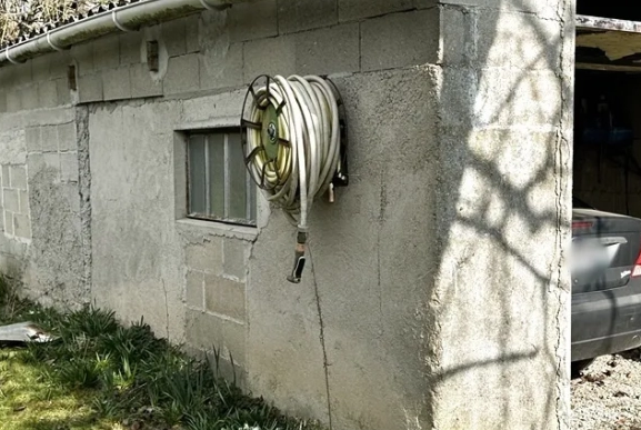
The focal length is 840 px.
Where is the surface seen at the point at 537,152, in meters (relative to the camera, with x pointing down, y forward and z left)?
(-0.29, 3.83, -1.01)

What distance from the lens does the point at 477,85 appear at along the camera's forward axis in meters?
3.68

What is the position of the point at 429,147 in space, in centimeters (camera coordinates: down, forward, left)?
(-30, 369, -48)

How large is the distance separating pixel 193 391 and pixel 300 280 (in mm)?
1255

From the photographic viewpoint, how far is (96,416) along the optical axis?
5.54 meters

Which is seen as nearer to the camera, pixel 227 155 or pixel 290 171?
pixel 290 171

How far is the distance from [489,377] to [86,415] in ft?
9.54

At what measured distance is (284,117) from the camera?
4.13 metres

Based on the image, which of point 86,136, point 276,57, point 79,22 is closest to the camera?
point 276,57

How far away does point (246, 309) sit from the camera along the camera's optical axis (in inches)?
208

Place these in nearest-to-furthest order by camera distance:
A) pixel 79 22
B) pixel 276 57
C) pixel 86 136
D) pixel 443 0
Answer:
1. pixel 443 0
2. pixel 276 57
3. pixel 79 22
4. pixel 86 136

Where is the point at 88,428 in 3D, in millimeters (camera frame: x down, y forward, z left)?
(1289, 5337, 1392)

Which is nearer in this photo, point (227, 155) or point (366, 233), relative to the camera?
point (366, 233)

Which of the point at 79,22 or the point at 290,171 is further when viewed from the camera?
the point at 79,22

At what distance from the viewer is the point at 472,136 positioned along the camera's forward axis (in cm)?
368

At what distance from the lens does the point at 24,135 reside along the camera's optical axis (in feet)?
29.1

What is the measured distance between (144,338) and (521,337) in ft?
11.5

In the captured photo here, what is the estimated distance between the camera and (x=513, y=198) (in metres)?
3.79

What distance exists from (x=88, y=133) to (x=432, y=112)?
4.62 meters

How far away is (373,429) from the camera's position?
4.16 metres

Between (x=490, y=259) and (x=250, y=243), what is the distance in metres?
1.83

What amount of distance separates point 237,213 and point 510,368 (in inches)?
88.4

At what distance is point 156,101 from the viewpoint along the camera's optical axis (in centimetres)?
633
